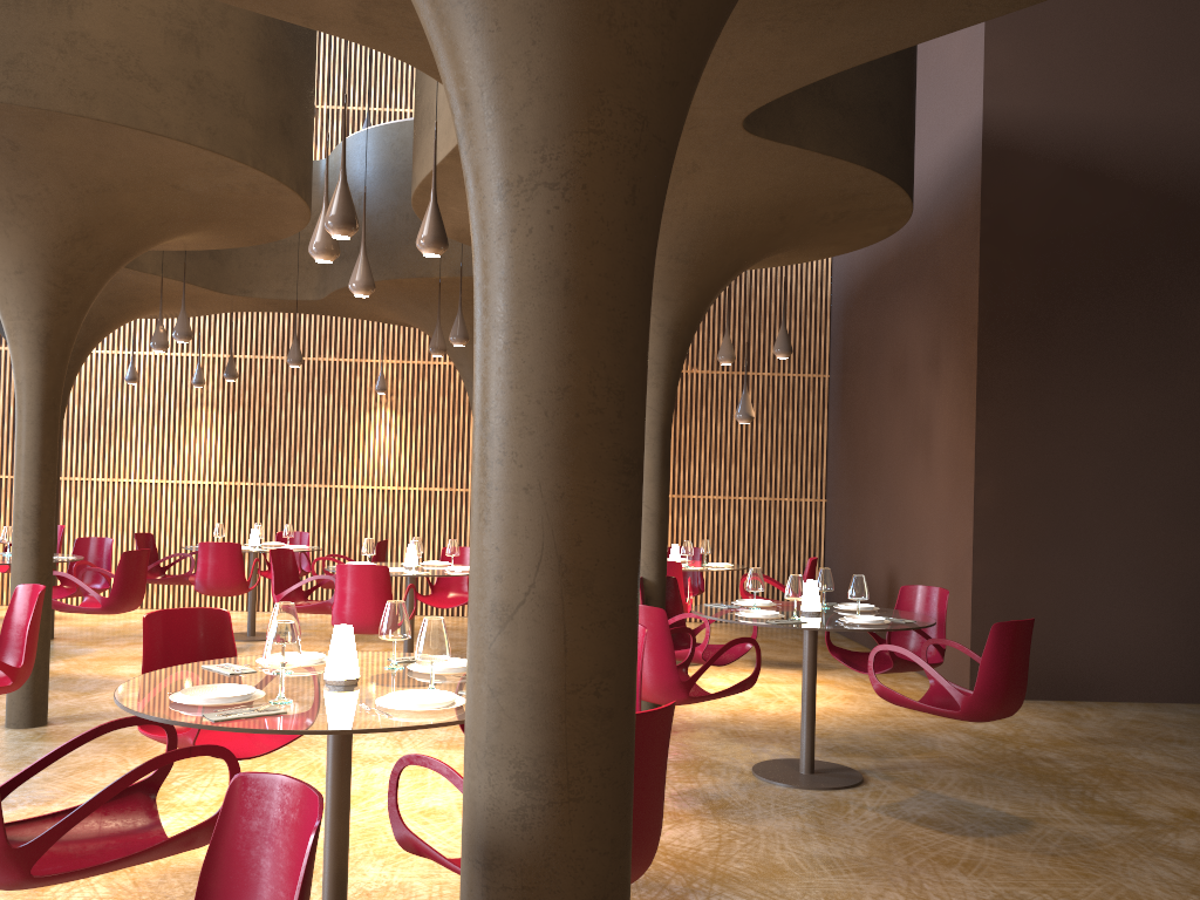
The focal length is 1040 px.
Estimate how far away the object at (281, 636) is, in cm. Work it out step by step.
Endpoints: (292, 602), (277, 671)
True size: about 29.7 cm
Apparent size = sqrt((292 - 277)^2 + (671 - 602)^2) = 71 px
Depth = focal length * true size / apparent size = 1040 * 29.7 / 71 = 435.0 cm
